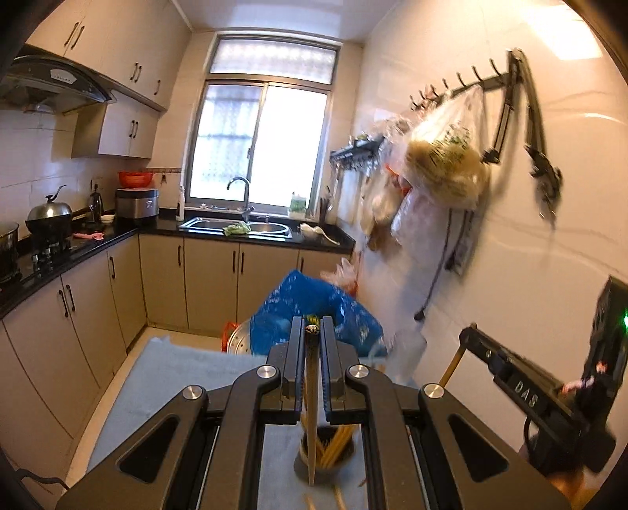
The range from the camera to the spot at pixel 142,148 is 1.4m.
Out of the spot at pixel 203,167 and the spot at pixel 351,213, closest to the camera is the spot at pixel 351,213.
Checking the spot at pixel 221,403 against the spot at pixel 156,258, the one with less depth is the spot at pixel 221,403.
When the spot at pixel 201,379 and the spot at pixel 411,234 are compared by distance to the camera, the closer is the spot at pixel 201,379.
